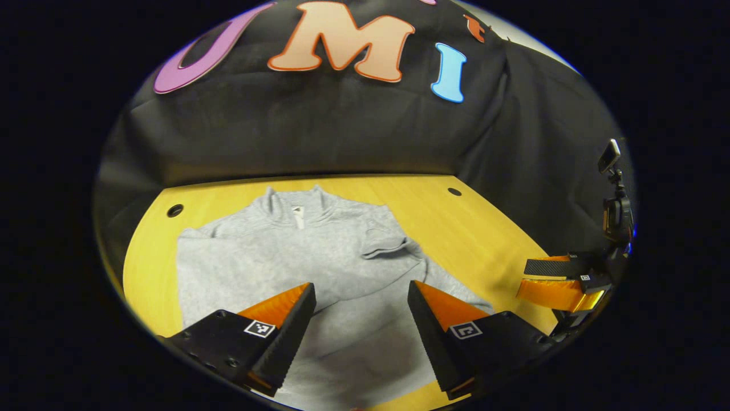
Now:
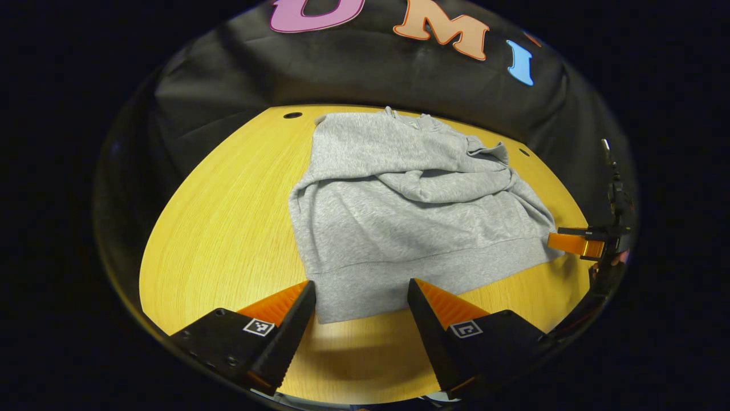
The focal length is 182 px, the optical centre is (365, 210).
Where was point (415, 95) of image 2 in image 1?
[307, 155]
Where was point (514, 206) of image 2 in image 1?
hidden
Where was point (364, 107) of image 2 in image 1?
[249, 183]
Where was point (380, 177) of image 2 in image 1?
hidden
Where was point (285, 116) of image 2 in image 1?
[171, 211]
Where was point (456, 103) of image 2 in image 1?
[362, 153]
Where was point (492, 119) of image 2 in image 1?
[413, 161]
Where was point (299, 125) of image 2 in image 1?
[178, 231]
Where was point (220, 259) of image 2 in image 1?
out of view
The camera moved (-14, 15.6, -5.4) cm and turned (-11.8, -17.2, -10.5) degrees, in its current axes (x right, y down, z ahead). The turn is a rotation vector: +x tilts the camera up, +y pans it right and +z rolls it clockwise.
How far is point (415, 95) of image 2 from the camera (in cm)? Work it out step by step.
Same point in image 1: (307, 155)
Lens distortion: too large to triangulate
Depth ≈ 45.3 cm
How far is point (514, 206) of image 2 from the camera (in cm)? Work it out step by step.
Same point in image 1: hidden, so can't triangulate
Depth ≈ 23.2 cm
